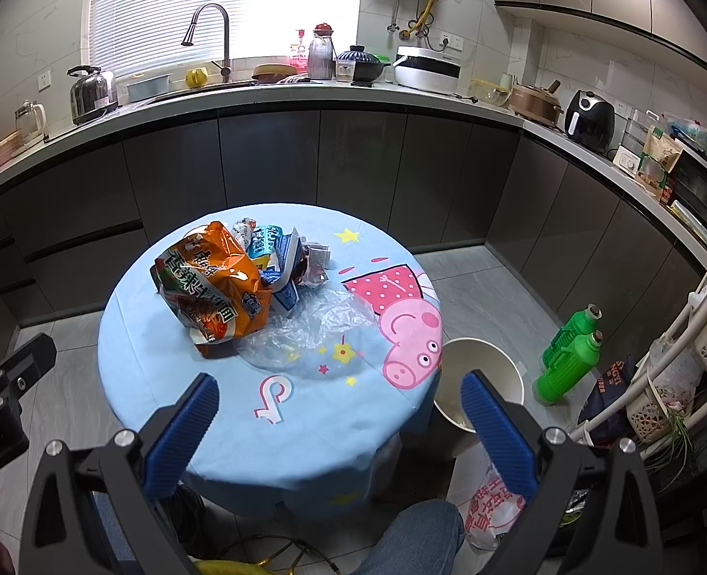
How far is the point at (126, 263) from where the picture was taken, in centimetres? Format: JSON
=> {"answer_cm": 92.9}
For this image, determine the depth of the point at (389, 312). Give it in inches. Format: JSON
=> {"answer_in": 17.3}
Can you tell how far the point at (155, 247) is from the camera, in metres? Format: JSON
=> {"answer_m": 0.503}
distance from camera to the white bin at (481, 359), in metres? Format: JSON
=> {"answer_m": 0.553}
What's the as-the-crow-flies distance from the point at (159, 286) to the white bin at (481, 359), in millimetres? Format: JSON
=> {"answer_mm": 579}
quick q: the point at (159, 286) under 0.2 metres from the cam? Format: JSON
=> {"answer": false}
